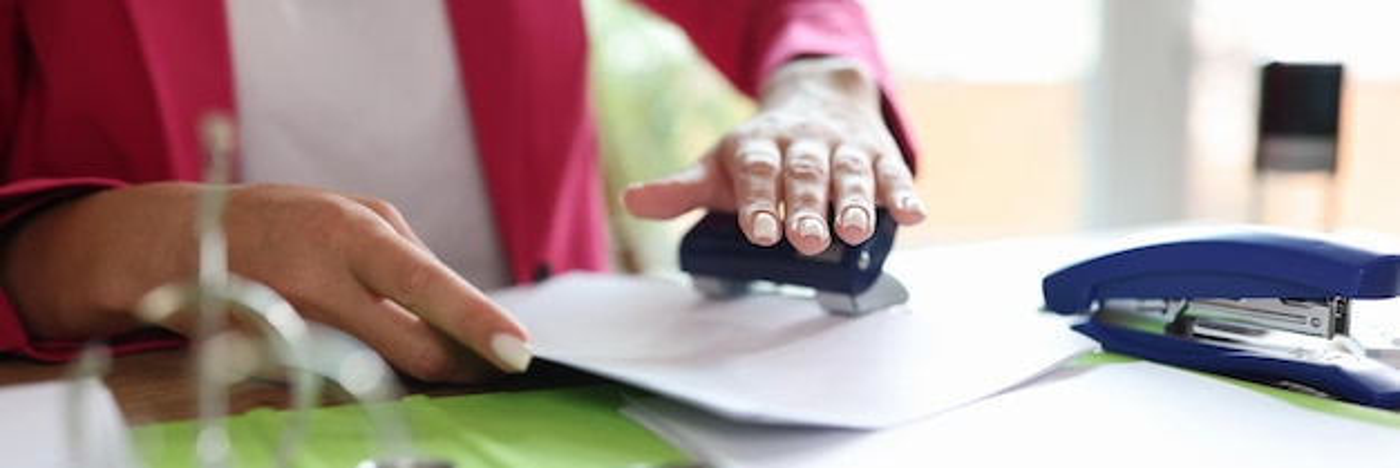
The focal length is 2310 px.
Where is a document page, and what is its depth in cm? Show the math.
Position in the image: (790, 350)
Edges: (495, 296), (1090, 345)
Span in the image = √((1090 − 495)² + (345 − 296)²) = 597 px
Real span ≈ 27.0 cm
Depth = focal length × real span ÷ span in the image = 2310 × 27.0 ÷ 597 = 104.5 cm
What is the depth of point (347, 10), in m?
1.33
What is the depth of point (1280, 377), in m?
1.01
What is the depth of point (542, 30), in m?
1.40
